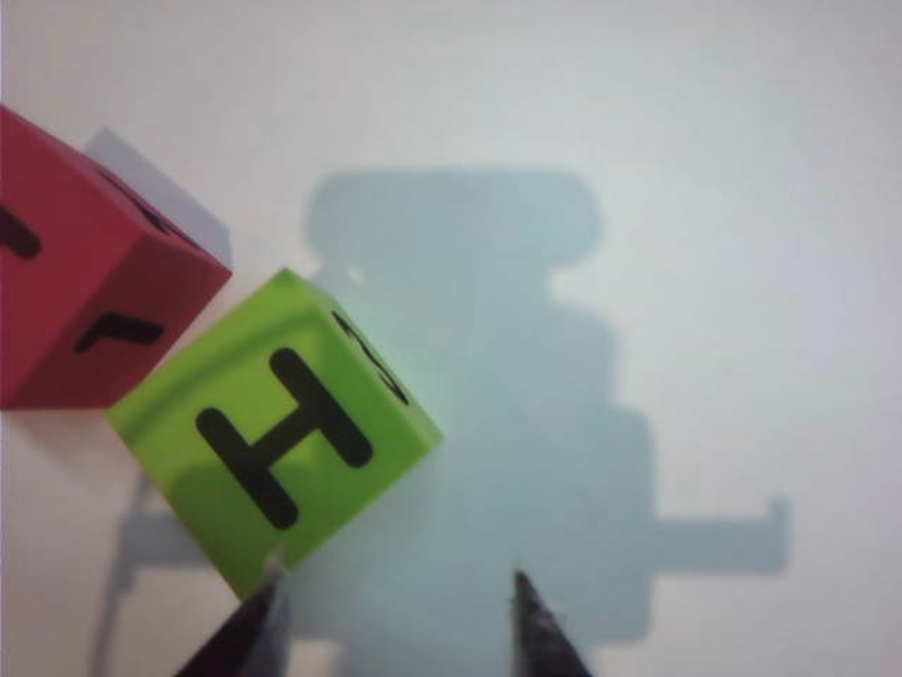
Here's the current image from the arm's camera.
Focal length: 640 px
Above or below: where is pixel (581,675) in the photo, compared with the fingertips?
below
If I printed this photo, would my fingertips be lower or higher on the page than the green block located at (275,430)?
lower
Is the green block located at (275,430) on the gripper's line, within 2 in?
yes
